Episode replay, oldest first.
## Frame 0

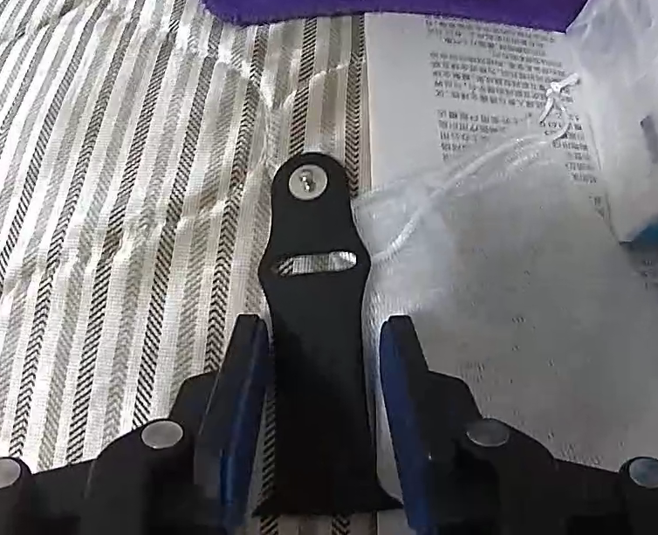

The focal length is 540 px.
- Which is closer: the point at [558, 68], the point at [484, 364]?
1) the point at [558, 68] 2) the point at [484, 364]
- 2
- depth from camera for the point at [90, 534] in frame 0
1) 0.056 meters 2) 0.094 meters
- 1
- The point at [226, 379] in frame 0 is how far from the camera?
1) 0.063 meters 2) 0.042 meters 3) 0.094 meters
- 3
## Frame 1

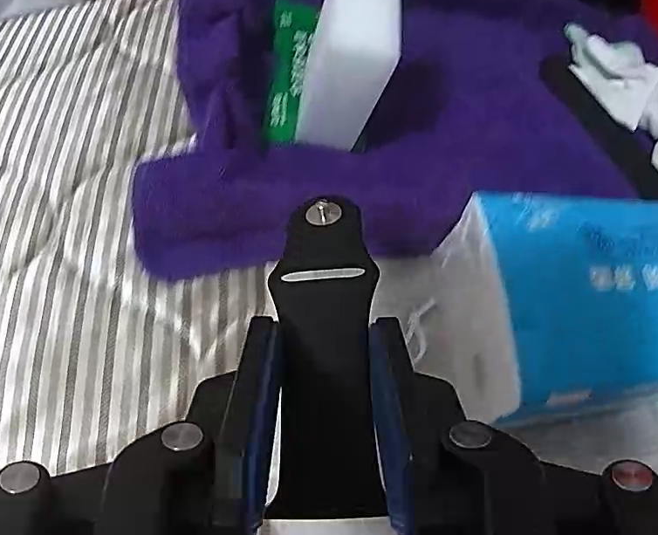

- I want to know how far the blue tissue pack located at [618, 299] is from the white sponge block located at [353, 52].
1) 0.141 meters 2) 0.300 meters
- 1
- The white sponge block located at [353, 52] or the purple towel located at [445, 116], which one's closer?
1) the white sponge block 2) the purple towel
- 1
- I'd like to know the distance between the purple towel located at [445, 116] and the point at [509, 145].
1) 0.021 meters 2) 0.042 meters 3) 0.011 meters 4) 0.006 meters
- 2
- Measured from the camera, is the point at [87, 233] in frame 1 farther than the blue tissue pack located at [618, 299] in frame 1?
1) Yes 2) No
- 1
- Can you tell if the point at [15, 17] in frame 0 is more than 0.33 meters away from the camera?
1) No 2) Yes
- 1
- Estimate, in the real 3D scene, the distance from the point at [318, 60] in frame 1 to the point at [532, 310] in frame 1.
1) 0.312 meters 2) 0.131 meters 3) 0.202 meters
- 2
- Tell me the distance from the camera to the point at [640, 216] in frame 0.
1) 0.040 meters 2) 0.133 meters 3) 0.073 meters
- 2
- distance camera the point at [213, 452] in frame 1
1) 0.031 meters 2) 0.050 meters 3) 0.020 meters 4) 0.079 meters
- 4
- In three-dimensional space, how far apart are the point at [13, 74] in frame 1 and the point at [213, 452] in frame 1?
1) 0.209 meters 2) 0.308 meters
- 2
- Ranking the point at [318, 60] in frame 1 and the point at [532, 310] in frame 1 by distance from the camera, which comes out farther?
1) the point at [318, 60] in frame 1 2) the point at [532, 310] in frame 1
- 1
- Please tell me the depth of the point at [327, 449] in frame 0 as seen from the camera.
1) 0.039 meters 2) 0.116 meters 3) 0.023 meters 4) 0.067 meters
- 2
